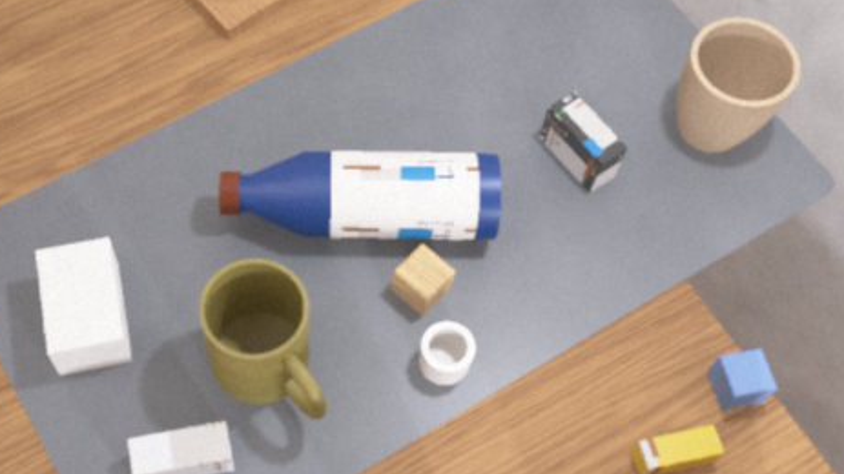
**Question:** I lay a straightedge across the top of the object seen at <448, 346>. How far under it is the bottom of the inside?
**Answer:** 1.0 inches

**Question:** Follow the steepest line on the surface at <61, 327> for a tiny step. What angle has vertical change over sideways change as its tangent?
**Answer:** 0°

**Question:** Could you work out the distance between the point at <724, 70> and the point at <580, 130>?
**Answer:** 5.0 inches

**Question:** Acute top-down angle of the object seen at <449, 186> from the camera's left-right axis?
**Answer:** 1°

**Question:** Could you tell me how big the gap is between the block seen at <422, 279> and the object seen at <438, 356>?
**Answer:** 0.7 inches

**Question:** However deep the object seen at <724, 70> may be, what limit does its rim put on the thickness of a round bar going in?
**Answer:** 2.5 inches

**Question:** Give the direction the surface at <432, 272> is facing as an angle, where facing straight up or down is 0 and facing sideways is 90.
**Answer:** 1°

